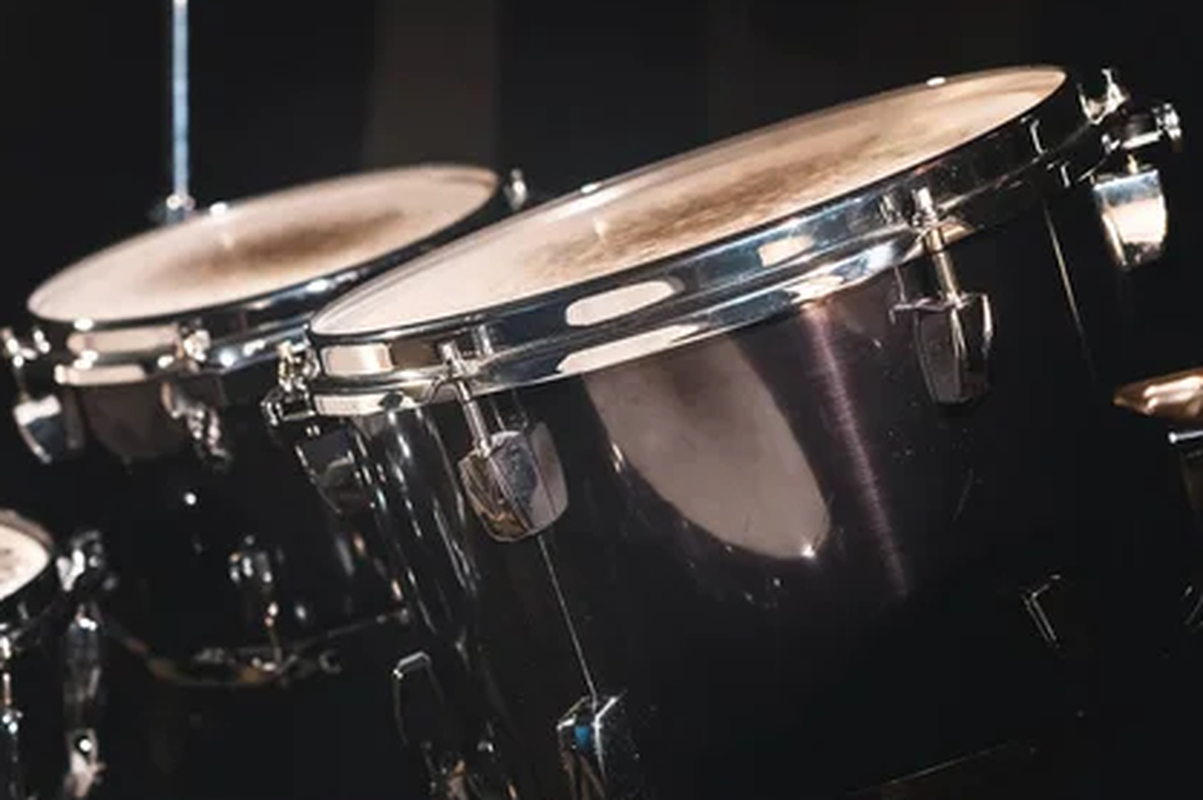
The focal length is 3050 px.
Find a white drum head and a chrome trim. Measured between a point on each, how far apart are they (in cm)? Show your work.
White drum head: pixel (692, 202), depth ≈ 124.5 cm
Chrome trim: pixel (741, 263), depth ≈ 105.6 cm
Offset in the image plane ≈ 3.9 cm
Depth offset = 124.5 - 105.6 = 18.9 cm
Straight-line distance = sqrt(offset in the image plane^2 + depth offset^2) = sqrt(3.9^2 + 18.9^2) = 19.3 cm
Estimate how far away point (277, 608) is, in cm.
147.4
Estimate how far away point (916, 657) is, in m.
1.09
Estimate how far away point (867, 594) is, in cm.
108.3
